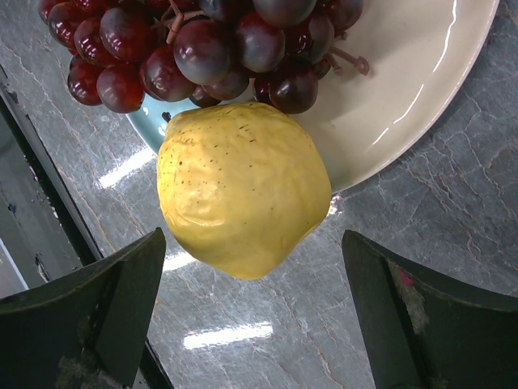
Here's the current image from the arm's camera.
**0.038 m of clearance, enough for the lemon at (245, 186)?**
no

